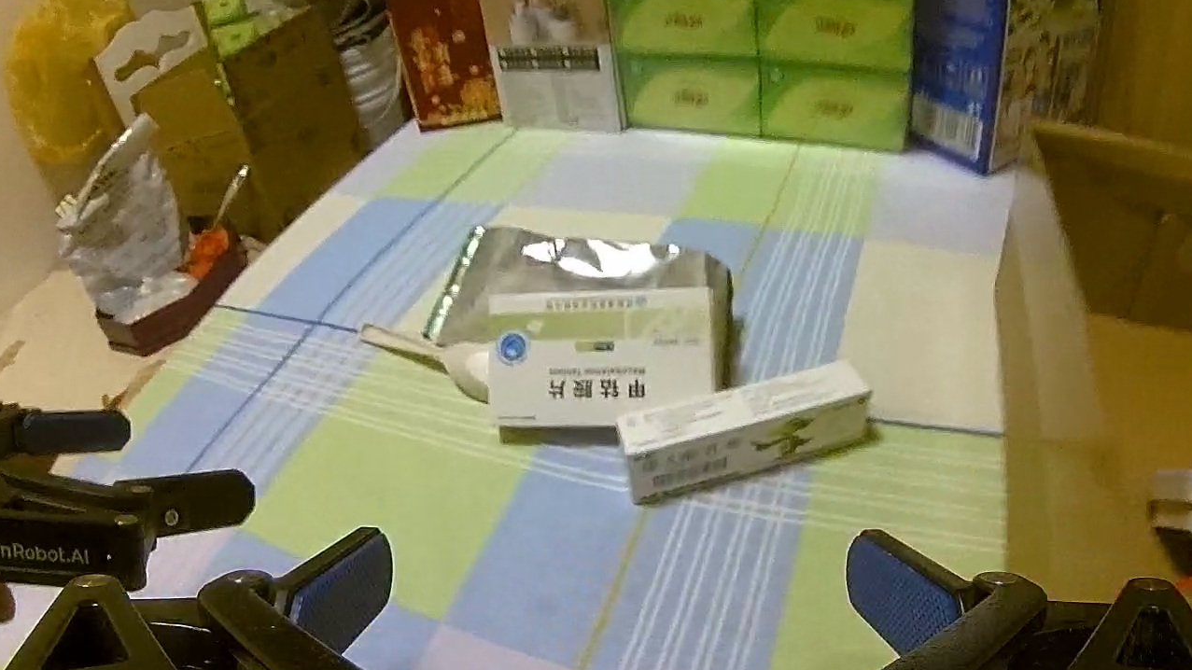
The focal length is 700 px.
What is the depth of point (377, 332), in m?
0.468
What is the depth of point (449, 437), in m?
0.395
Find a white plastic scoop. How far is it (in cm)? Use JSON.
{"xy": [445, 357], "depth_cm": 42.3}
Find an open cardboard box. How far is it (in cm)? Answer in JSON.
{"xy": [1164, 301], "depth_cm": 36.0}
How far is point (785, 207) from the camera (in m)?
0.525
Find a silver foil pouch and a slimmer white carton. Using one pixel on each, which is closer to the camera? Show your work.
Silver foil pouch: at (585, 269), depth ≈ 39.8 cm
Slimmer white carton: at (744, 446), depth ≈ 33.5 cm
Depths: 33.5 < 39.8
Answer: slimmer white carton
